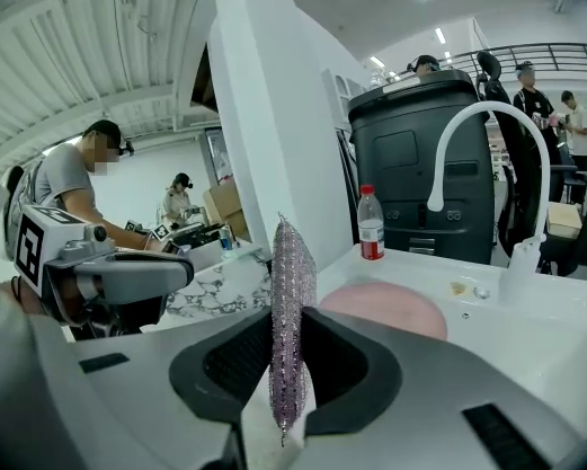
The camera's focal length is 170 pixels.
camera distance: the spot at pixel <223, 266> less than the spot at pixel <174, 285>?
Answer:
No.
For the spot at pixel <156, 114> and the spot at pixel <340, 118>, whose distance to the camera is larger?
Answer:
The spot at pixel <156, 114>.
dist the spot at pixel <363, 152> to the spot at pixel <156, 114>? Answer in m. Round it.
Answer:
About 3.35 m.
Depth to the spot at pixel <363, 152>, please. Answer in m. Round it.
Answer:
About 0.64 m.
